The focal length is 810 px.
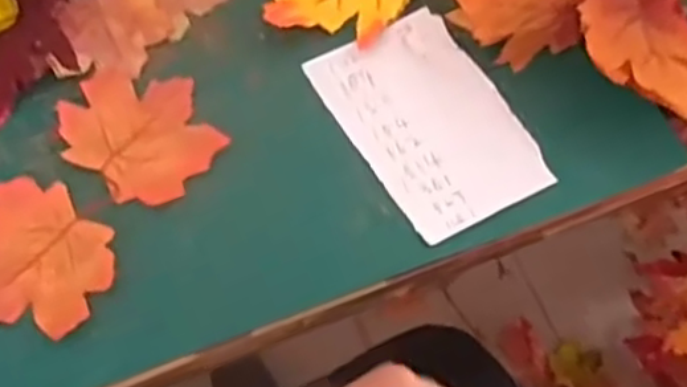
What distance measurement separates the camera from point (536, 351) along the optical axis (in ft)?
3.540

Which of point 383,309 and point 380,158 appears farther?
point 383,309

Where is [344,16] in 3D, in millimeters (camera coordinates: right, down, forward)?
(1, -110, 512)

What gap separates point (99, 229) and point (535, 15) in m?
0.272

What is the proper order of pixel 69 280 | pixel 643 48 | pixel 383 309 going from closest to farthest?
1. pixel 69 280
2. pixel 643 48
3. pixel 383 309

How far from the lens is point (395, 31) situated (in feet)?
1.687

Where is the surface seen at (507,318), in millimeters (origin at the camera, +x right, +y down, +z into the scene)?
(229, 175, 1152)

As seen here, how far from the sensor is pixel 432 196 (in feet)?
1.521

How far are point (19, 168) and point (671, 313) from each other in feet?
2.239

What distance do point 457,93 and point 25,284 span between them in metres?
0.272

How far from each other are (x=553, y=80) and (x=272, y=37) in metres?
0.174

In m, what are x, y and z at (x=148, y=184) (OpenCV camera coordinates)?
(-0.108, -0.005, 0.448)

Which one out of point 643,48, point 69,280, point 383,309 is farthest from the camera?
point 383,309

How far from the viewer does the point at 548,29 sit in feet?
1.627

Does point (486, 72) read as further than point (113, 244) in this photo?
Yes

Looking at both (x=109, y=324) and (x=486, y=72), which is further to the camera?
(x=486, y=72)

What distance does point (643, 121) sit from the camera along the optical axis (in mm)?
492

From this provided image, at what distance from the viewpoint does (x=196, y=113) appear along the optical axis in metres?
0.474

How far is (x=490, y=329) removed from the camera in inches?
45.26

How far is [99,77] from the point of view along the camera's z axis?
0.479 m

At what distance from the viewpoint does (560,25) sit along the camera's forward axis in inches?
19.30

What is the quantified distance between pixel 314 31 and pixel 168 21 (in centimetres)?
9.1

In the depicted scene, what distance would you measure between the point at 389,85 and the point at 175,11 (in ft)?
0.466
